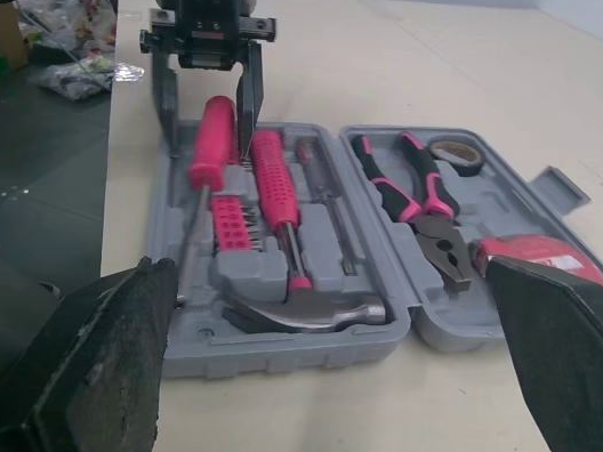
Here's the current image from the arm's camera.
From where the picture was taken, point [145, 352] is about 8 centimetres away.
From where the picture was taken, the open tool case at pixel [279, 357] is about 19 centimetres away.
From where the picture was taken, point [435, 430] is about 19 centimetres away.
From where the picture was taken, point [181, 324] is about 20 centimetres away.
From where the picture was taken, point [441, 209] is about 27 centimetres away.
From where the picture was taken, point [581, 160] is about 39 centimetres away.
